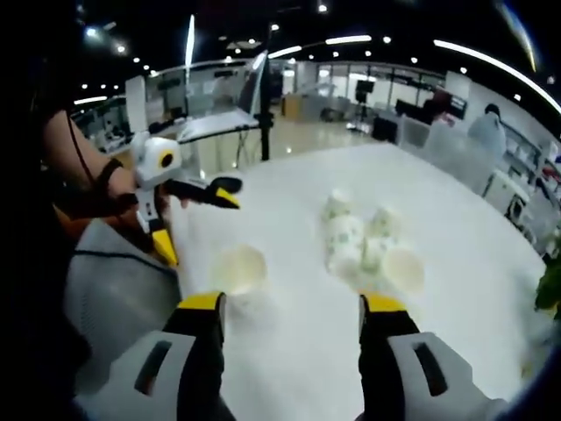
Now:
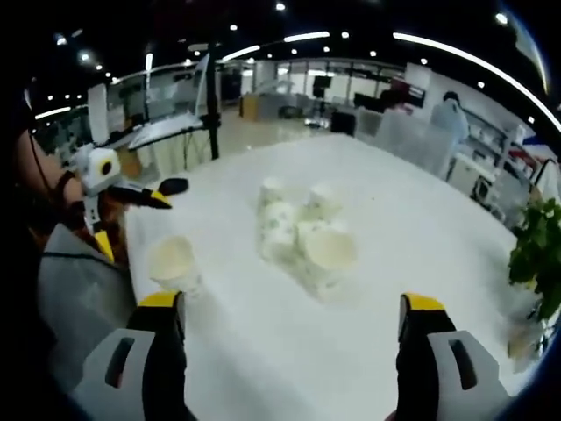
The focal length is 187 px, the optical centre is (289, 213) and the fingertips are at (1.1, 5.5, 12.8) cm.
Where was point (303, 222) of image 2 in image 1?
[370, 238]
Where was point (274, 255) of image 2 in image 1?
[341, 270]
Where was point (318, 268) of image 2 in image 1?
[392, 288]
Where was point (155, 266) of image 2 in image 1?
[223, 275]
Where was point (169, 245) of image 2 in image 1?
[240, 253]
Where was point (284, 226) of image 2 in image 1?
[354, 241]
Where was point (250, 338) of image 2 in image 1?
[314, 354]
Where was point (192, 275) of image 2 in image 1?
[264, 289]
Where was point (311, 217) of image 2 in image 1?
[376, 233]
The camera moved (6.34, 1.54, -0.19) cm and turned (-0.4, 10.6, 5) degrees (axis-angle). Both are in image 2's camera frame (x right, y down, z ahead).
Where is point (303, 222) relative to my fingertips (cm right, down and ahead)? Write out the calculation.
Same point in image 1: (370, 238)
Lens distortion: too large to triangulate
Depth by eye ≈ 31.3 cm
Right of the camera = (x - centre x) · depth / focal length = (303 - 289) · 31.3 / 187 = 2.3 cm
Down from the camera = (y - centre y) · depth / focal length = (222 - 213) · 31.3 / 187 = 1.5 cm
Offset = (right, down, depth) - fingertips = (2.3, 1.5, 31.3) - (1.1, 5.5, 12.8) = (1.2, -4.0, 18.5) cm
If I closed now, would that point be between the fingertips? no
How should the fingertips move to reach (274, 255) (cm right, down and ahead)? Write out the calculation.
Same point in image 1: (341, 270)
Lens distortion: too large to triangulate
Depth by eye ≈ 30.2 cm
Right of the camera ≈ -2.4 cm
Down from the camera ≈ 7.0 cm
Offset = (right, down, depth) - fingertips = (-2.4, 7.0, 30.2) - (1.1, 5.5, 12.8) = (-3.5, 1.5, 17.4) cm
If I closed now, would that point be between the fingertips? no
